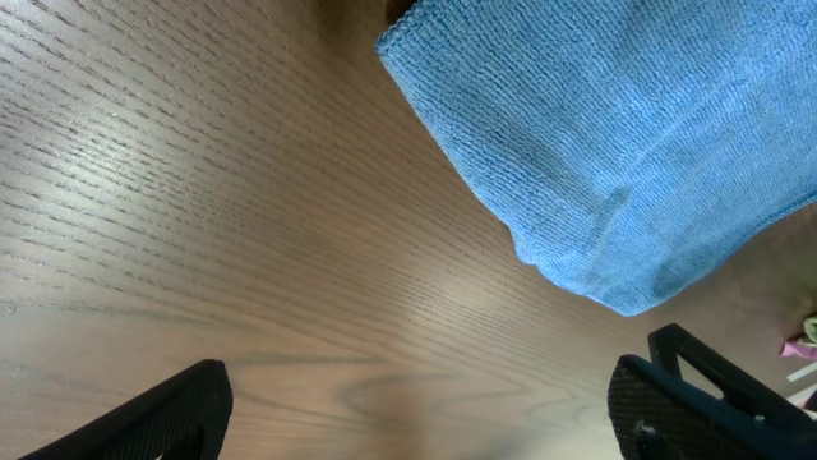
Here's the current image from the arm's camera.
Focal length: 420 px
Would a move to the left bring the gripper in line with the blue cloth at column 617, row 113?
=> No.
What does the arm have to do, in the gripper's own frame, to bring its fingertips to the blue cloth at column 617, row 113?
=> 0.086 m right, then 0.041 m up, then 0.106 m forward.
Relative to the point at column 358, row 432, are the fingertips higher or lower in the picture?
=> Higher.
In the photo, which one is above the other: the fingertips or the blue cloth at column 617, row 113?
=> The blue cloth at column 617, row 113.
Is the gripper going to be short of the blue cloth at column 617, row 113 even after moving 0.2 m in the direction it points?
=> No.
